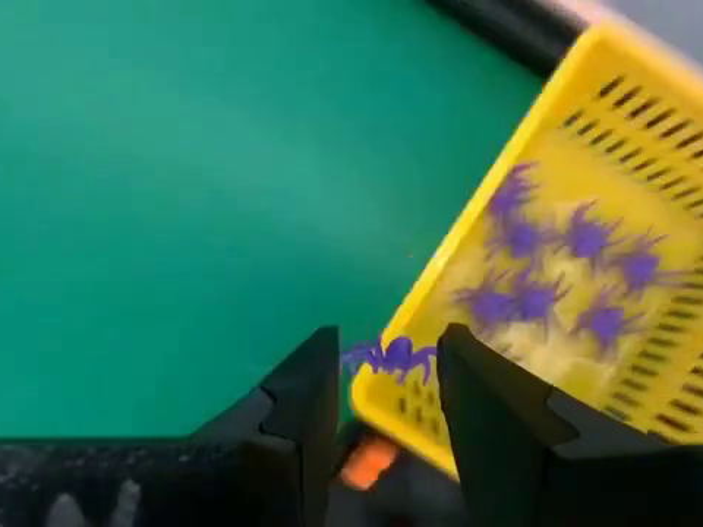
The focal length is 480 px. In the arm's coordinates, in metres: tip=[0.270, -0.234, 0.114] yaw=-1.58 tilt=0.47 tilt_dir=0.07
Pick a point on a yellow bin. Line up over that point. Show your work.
Yellow bin: pixel (636, 234)
Going straight down, the gripper lands at: (386, 336)
Error right in the picture: about 0.107 m
Error up in the picture: about 0.041 m
Picture right, in the arm's axes = (cos(yaw), sin(yaw)) = (cos(-1.58), sin(-1.58)) = (-0.009, -1.000)
Picture up, in the arm's axes = (-sin(yaw), cos(yaw)) = (1.000, -0.009)
Move = error right * picture right + error up * picture up = 0.107 * (-0.009, -1.000) + 0.041 * (1.000, -0.009) = (0.040, -0.107) m
Goal = tip + move = (0.270, -0.234) + (0.040, -0.107) = (0.310, -0.341) m
Length of the move = sqrt(0.040^2 + (-0.107)^2) = 0.114 m
Lined up already (within 0.02 m)? 0.114 >= 0.02, so no
